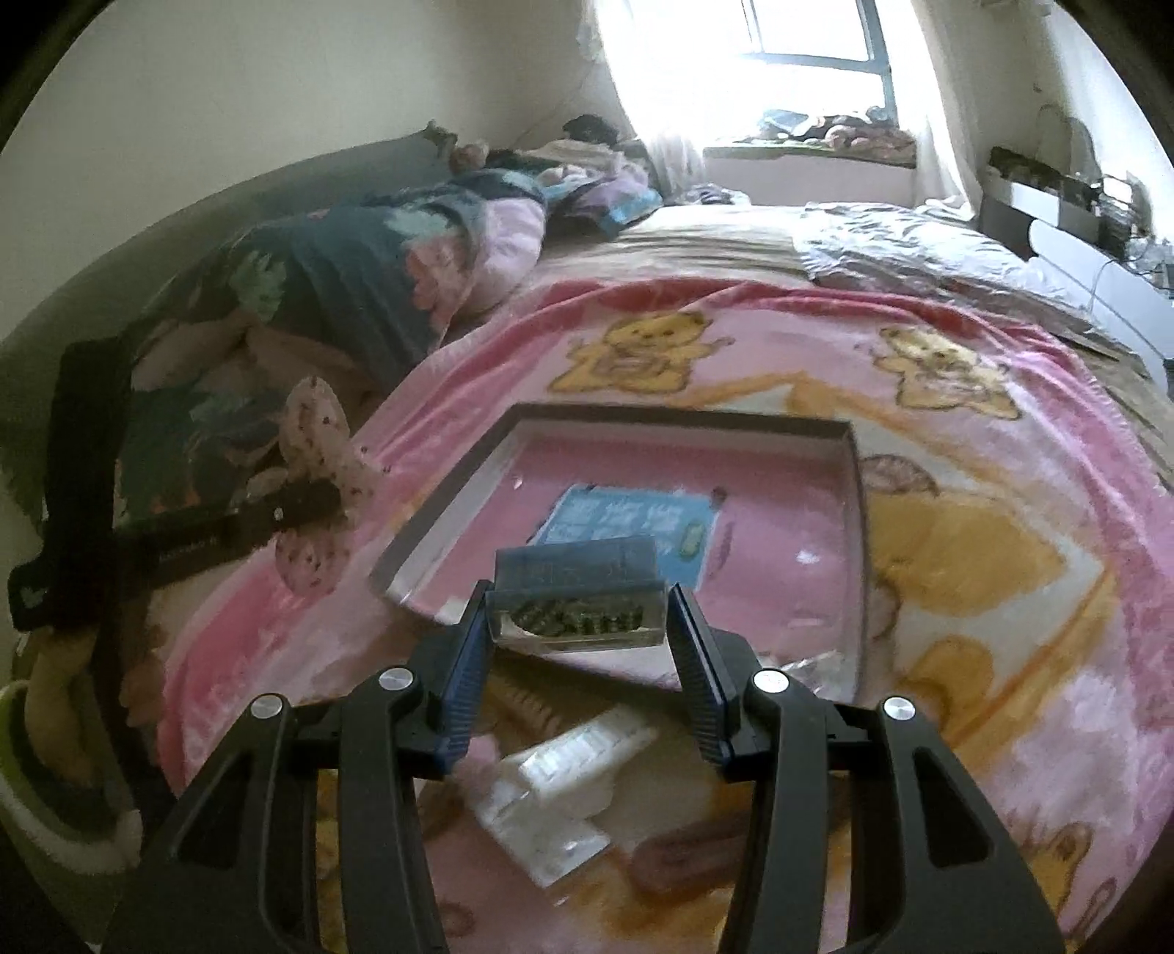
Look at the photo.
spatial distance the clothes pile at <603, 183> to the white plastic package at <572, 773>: 152.5 cm
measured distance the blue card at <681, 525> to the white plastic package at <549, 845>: 21.9 cm
